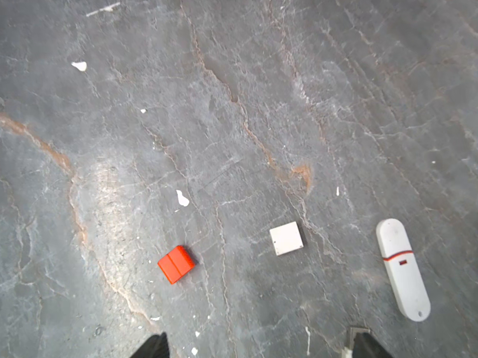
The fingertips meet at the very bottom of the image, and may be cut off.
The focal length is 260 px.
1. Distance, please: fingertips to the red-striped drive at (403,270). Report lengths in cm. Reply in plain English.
Straight-line range from the fingertips to the red-striped drive at (403,270): 11.3 cm.
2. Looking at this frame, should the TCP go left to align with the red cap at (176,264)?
yes
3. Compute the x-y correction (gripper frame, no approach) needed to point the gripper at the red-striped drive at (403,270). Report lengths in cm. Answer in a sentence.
The in-plane displacement from the gripper axis to the red-striped drive at (403,270) amounts to 8.9 cm right and 2.4 cm down.
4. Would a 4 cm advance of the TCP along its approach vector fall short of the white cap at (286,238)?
yes
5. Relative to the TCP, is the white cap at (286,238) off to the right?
yes
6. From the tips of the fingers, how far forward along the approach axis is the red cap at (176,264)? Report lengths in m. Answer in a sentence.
The remaining forward travel before the fingers are even with the red cap at (176,264) is 0.063 m.
